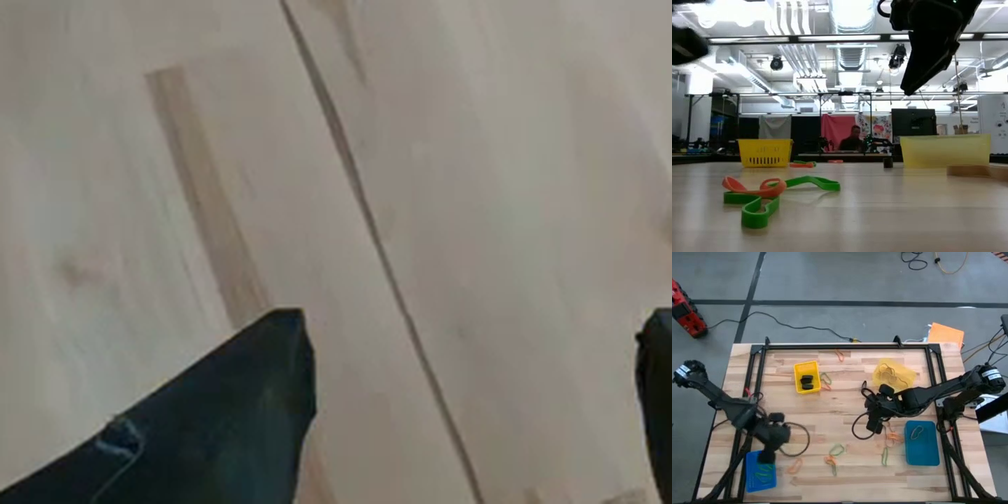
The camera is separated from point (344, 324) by 24 cm.
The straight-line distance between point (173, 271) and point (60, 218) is 3 cm.
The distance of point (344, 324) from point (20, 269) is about 9 cm.
